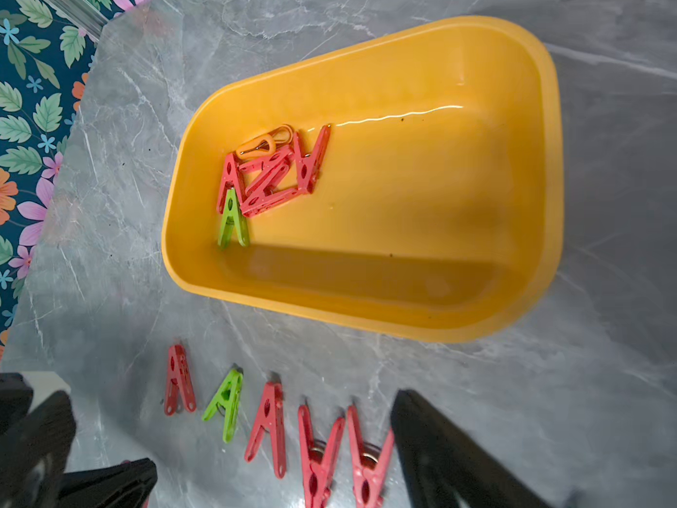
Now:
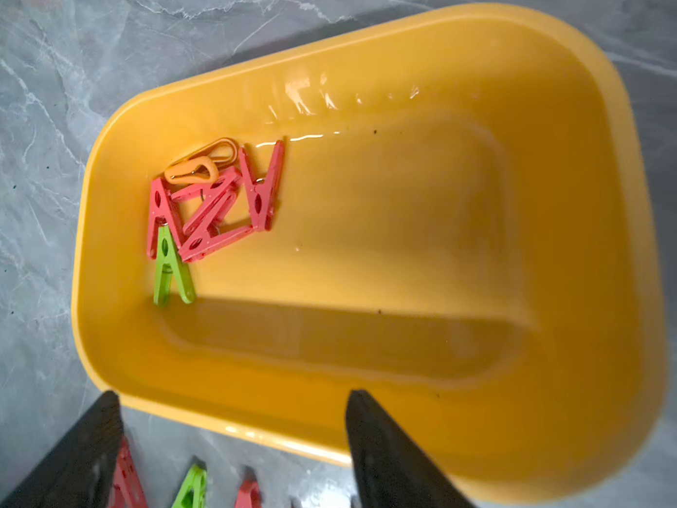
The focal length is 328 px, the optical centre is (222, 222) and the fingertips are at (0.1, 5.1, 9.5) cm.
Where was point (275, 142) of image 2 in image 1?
[322, 127]
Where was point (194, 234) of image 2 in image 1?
[253, 194]
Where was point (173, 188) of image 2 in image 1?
[241, 161]
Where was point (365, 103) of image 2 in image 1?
[393, 96]
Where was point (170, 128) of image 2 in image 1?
[243, 117]
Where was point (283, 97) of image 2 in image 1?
[328, 91]
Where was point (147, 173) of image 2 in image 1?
[223, 150]
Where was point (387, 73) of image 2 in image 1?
[408, 71]
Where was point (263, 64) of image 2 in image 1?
[312, 62]
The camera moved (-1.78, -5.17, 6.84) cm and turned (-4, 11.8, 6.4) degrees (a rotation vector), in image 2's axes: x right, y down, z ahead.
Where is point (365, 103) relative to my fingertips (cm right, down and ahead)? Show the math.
Same point in image 1: (393, 96)
Lens distortion: small
With the camera's turn undone = (393, 96) rotated by (4, -11.8, -6.4) degrees = (303, 66)
Parallax in x = 303 - 365 = -62 px
Pixels from centre = 303 - 222 = 81 px
Depth = (focal length * move right - pixels from centre * move ahead) / parallax = (328 * (-1.78) - 81 * 6.84) / (-62) = (-583.84 - 554.04) / (-62) = -1137.88 / (-62) = 18.4 cm
Right of the camera ~ 8.0 cm
Down from the camera ~ -6.2 cm
From the fingertips = (right, down, depth) - fingertips = (8.0, -6.2, 18.4) - (0.1, 5.1, 9.5) = (7.9, -11.3, 8.9) cm
Between the fingers? no
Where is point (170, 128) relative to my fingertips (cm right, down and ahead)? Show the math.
Same point in image 1: (243, 117)
Lens distortion: small
With the camera's turn undone = (243, 117) rotated by (4, -11.8, -6.4) degrees = (161, 92)
Parallax in y = 92 - 128 = -36 px
Pixels from centre = 92 - 222 = -130 px
Depth = (focal length * move down - pixels from centre * move ahead) / parallax = (328 * (-5.17) - (-130) * 6.84) / (-36) = (-1695.76 - (-889.2)) / (-36) = -806.56 / (-36) = 22.4 cm
Right of the camera ~ -3.6 cm
Down from the camera ~ -6.0 cm
From the fingertips = (right, down, depth) - fingertips = (-3.6, -6.0, 22.4) - (0.1, 5.1, 9.5) = (-3.7, -11.1, 12.9) cm
Between the fingers? no
